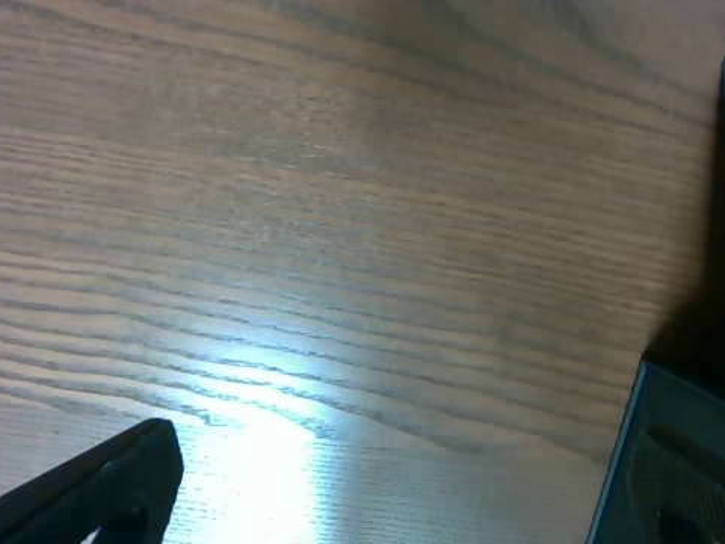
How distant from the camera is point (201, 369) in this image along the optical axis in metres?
0.271

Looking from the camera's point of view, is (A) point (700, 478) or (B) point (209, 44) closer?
(A) point (700, 478)

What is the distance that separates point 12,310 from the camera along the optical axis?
0.875 ft

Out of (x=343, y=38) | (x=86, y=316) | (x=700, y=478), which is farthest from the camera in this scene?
(x=86, y=316)

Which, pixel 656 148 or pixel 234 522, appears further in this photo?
pixel 234 522

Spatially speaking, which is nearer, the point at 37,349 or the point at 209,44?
the point at 209,44

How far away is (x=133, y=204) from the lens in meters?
0.259

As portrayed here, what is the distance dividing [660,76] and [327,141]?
0.180 m

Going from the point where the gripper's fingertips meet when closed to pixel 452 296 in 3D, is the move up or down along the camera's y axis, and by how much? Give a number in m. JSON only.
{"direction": "up", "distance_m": 0.020}

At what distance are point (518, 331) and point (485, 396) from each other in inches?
1.63

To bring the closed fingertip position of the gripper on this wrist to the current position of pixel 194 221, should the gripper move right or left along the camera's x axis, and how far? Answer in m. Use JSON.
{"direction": "left", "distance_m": 0.093}

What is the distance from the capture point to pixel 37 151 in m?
0.255

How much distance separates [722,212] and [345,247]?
21.0 centimetres

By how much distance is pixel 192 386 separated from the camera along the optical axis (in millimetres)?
272

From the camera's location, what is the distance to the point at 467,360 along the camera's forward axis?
0.882ft

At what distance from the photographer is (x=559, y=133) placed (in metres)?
0.252

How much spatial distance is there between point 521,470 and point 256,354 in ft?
0.545

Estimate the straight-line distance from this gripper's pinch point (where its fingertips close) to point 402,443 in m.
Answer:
0.192

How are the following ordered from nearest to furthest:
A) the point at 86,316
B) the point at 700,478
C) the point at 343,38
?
the point at 700,478 < the point at 343,38 < the point at 86,316

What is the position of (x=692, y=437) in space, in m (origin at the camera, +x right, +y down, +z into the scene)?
(0.157, 0.079, 0.220)

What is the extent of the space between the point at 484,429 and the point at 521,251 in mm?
103

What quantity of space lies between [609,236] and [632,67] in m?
0.090

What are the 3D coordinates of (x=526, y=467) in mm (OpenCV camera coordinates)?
(96, 114, 278)

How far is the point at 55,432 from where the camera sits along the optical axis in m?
0.276

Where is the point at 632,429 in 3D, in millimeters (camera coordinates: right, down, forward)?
(154, 90, 268)

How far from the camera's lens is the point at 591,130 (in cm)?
25.1

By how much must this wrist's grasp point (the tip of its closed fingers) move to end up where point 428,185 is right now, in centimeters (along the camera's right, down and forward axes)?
(2.8, -7.9, 16.1)
